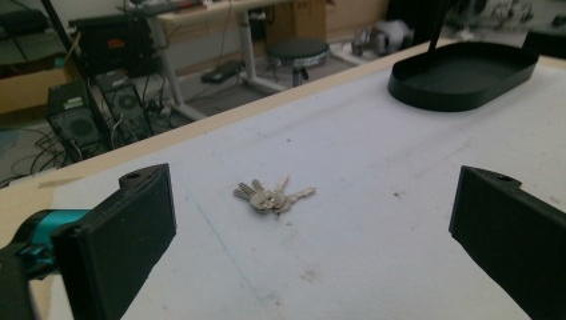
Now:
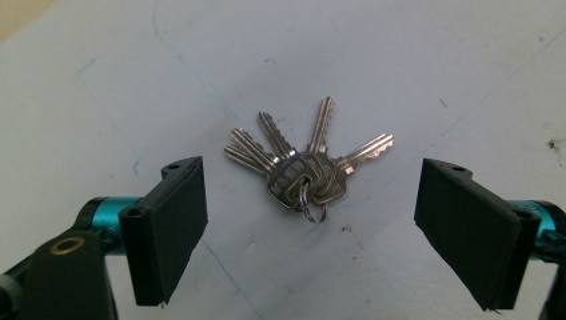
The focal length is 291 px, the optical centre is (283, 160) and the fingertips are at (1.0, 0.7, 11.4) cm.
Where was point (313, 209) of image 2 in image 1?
[272, 215]
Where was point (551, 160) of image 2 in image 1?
[396, 200]
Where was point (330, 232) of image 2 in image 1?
[280, 225]
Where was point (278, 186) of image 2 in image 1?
[255, 201]
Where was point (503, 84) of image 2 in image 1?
[370, 173]
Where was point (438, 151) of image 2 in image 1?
[339, 195]
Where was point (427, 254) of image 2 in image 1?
[335, 236]
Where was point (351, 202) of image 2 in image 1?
[293, 213]
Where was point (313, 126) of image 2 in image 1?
[277, 183]
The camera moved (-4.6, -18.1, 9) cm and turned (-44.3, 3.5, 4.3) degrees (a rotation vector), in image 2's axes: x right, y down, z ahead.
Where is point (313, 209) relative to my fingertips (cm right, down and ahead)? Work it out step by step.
Match in image 1: (272, 215)
Lens distortion: small
Without the rotation = (272, 215) rotated by (44.3, -3.5, -4.3) degrees = (245, -32)
Disparity in y = -32 - 209 = -241 px
Pixels from centre = -32 - 160 = -192 px
Depth = (focal length * move down - pixels from centre * move ahead) / disparity = (291 * (-18.1) - (-192) * 9) / (-241) = (-5267.1 - (-1728)) / (-241) = -3539.1 / (-241) = 14.7 cm
Right of the camera = (x - centre x) * depth / focal length = (313 - 283) * 14.7 / 291 = 1.5 cm
Down from the camera = (y - centre y) * depth / focal length = (209 - 160) * 14.7 / 291 = 2.5 cm
From the fingertips = (right, down, depth) - fingertips = (1.5, 2.5, 14.7) - (1.0, 0.7, 11.4) = (0.5, 1.8, 3.3) cm
Would the fingertips close on that exact spot? no
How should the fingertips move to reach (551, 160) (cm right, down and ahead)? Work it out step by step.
Match in image 1: (396, 200)
Lens distortion: small
Without the rotation = (396, 200) rotated by (44.3, -3.5, -4.3) degrees = (393, -64)
Disparity in y = -64 - 160 = -224 px
Pixels from centre = -64 - 160 = -224 px
Depth = (focal length * move down - pixels from centre * move ahead) / disparity = (291 * (-18.1) - (-224) * 9) / (-224) = (-5267.1 - (-2016)) / (-224) = -3251.1 / (-224) = 14.5 cm
Right of the camera ≈ 13.6 cm
Down from the camera ≈ 0.0 cm
From the fingertips = (right, down, depth) - fingertips = (13.6, 0.0, 14.5) - (1.0, 0.7, 11.4) = (12.6, -0.7, 3.1) cm
Would the fingertips close on that exact spot? no
